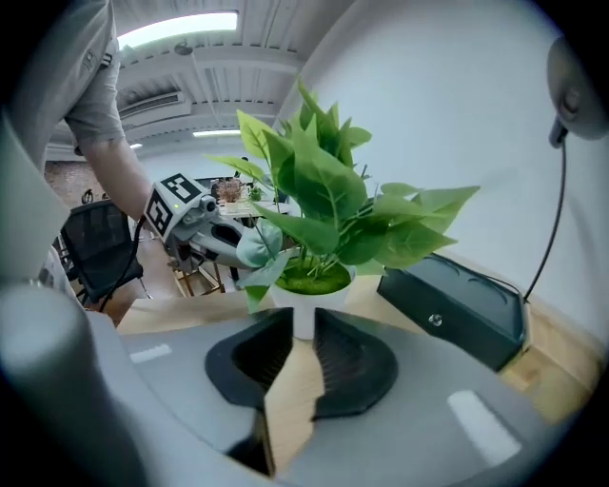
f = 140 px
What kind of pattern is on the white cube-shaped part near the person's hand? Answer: Black and white square markers
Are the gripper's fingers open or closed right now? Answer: The gripper is open, with a gap between its two black fingers.
In this picture, how far from the camera is the pot near <305, 307>? No need to be exact. Reply in plain English. Answer: The camera is 149 millimetres from the pot near <305, 307>.
Is the spot at <345, 306> less than 100 millimetres from the camera? Answer: No
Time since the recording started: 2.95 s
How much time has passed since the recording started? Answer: 2.95 seconds have passed since the recording started.
100 millimetres — is the spot at <319, 295> closer than that to the camera? Answer: No
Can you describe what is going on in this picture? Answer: A leafy green plant in a white pot stands on a light wooden table, just ahead of the gripper's black fingers. A dark box sits to its right against a pale wall, and on the left a person's arm reaches in next to a device with black and white markers. Behind them is a room with a black chair and bright ceiling lights.
Estimate depth: the spot at <186, 228>. No need to be exact. Reply in plain English. Answer: The camera is 168 millimetres from the spot at <186, 228>.
